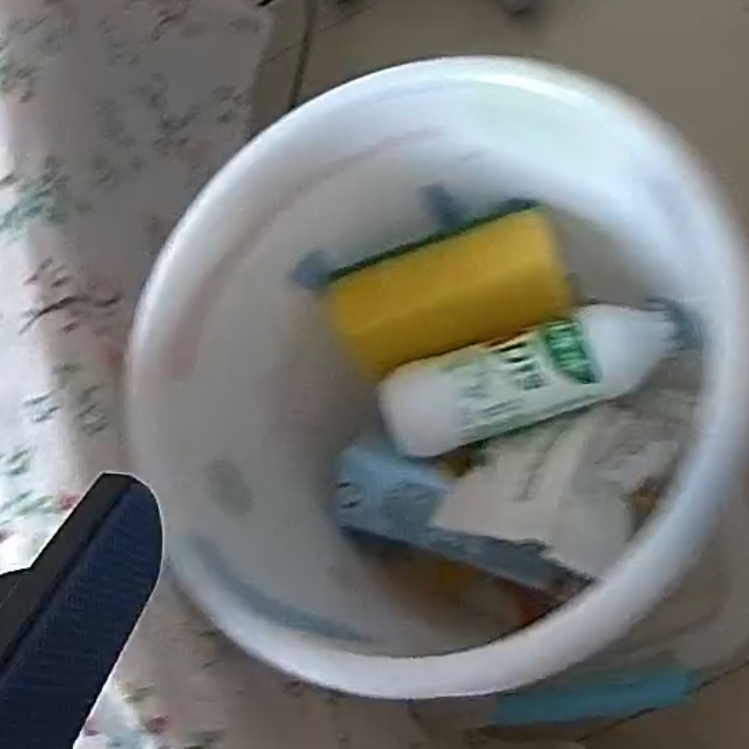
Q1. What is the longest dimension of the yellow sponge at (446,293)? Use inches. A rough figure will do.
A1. Maybe 4 in.

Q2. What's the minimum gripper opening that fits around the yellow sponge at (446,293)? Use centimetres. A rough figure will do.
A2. 4 cm wide.

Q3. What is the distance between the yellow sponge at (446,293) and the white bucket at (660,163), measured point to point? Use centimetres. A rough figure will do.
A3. Looks like 11 cm.

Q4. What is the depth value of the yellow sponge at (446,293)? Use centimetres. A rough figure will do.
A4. It's about 31 cm away.

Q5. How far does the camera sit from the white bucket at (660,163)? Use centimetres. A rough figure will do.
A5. 23 cm, roughly.

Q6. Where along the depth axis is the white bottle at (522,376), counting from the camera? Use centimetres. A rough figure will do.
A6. I'd say 31 cm.

